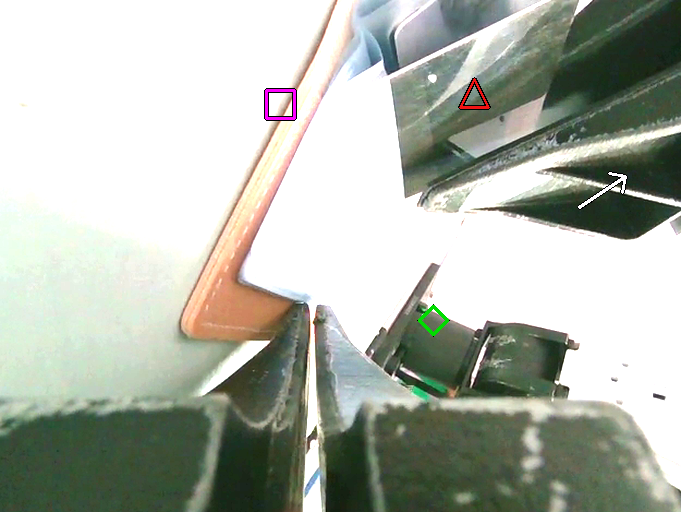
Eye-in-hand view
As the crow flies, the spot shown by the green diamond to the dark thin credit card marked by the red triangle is 34.4 centimetres.
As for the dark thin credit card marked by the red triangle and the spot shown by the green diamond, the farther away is the spot shown by the green diamond.
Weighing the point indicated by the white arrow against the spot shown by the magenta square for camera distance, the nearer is the spot shown by the magenta square.
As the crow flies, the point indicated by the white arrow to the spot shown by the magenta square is 11.5 centimetres.
